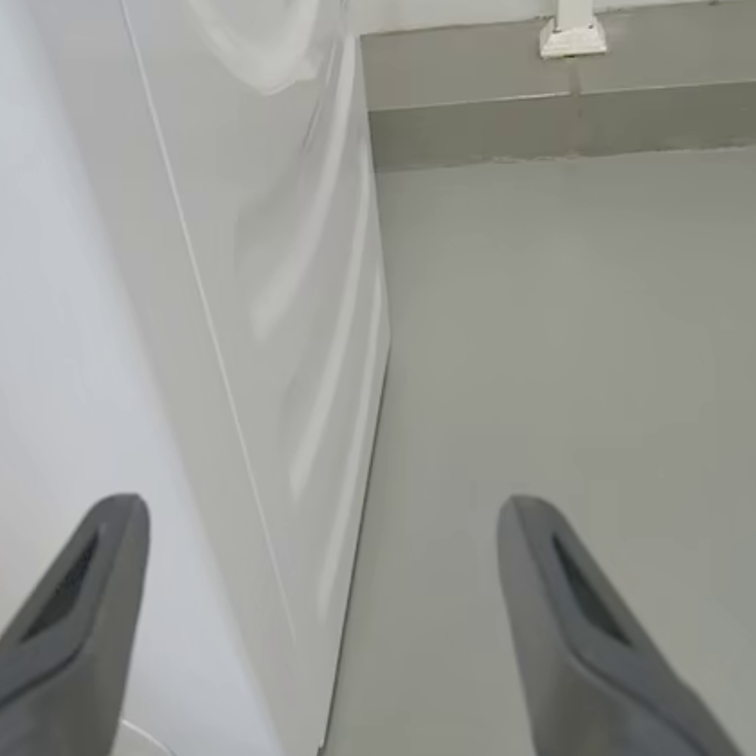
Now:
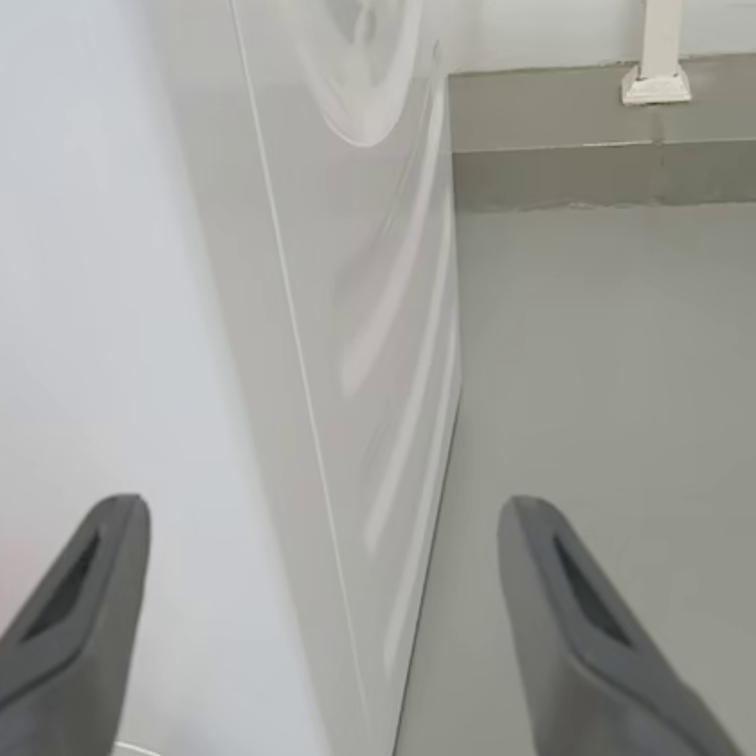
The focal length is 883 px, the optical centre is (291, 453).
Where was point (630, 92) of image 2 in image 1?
[548, 45]
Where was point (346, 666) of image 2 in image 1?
[274, 609]
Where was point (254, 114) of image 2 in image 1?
[136, 46]
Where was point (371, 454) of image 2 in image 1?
[291, 400]
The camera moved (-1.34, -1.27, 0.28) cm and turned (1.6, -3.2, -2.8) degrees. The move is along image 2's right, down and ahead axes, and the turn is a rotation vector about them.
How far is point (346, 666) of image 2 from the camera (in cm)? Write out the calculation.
In image 1: (274, 609)
Lens distortion: small
Corrected for the turn = (274, 609) rotated by (-1.6, 3.2, 2.8) degrees = (315, 635)
Disparity in x = 315 - 346 = -31 px
Pixels from centre = 315 - 291 = 24 px
Depth = (focal length · move right - pixels from centre · move ahead) / disparity = (883 · (-1.34) - 24 · 0.28) / (-31) = (-1183.22 - 6.72) / (-31) = -1189.94 / (-31) = 38.4 cm
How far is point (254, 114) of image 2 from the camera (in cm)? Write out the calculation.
In image 1: (136, 46)
Lens distortion: small
Corrected for the turn = (136, 46) rotated by (-1.6, 3.2, 2.8) degrees = (207, 73)
Disparity in x = 207 - 254 = -47 px
Pixels from centre = 207 - 291 = -84 px
Depth = (focal length · move right - pixels from centre · move ahead) / disparity = (883 · (-1.34) - (-84) · 0.28) / (-47) = (-1183.22 - (-23.52)) / (-47) = -1159.7 / (-47) = 24.7 cm
